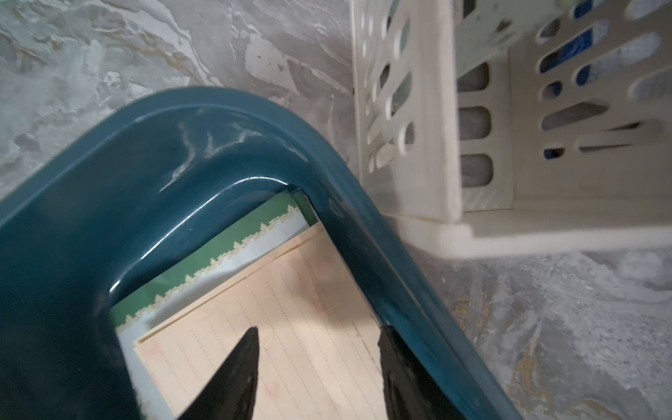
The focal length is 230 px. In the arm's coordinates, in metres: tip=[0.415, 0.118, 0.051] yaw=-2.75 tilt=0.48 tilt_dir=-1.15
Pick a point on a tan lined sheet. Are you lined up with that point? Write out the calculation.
Tan lined sheet: pixel (295, 295)
Going straight down, the gripper lands at: (324, 317)
Gap right in the image ≈ -0.015 m
Gap up in the image ≈ 0.009 m
Image right, in the arm's axes = (cos(yaw), sin(yaw)) = (cos(-2.75), sin(-2.75)) = (-0.924, -0.382)
Image up, in the arm's axes = (-sin(yaw), cos(yaw)) = (0.382, -0.924)
Move = gap right * image right + gap up * image up = -0.015 * (-0.924, -0.382) + 0.009 * (0.382, -0.924) = (0.017, -0.003) m
Goal = tip + move = (0.415, 0.118) + (0.017, -0.003) = (0.432, 0.115) m
Length of the move = sqrt(0.017^2 + (-0.003)^2) = 0.017 m
Lined up (within 0.02 m)? 0.017 < 0.02, so yes
